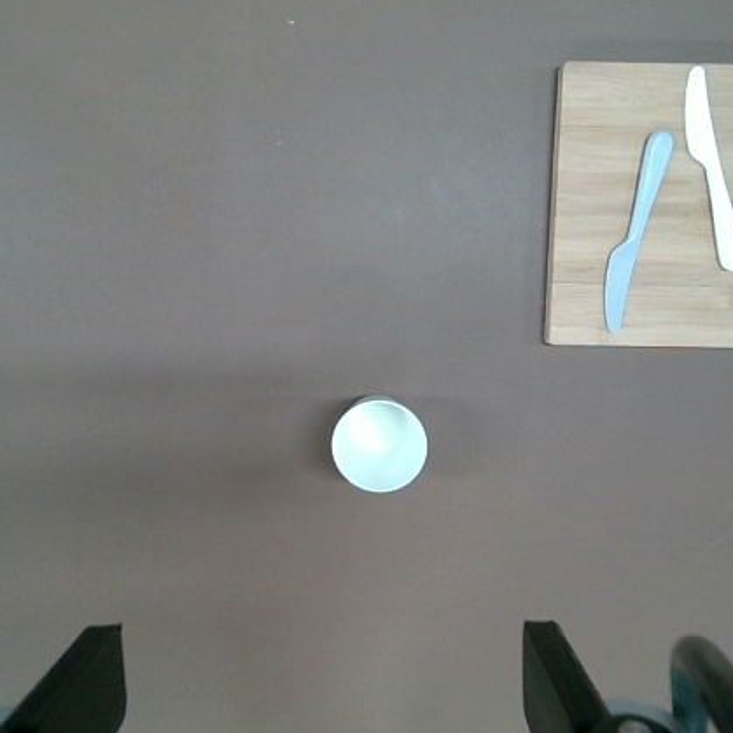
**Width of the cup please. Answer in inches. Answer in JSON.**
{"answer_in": 2.9}

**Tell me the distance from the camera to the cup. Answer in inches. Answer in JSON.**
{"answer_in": 21.3}

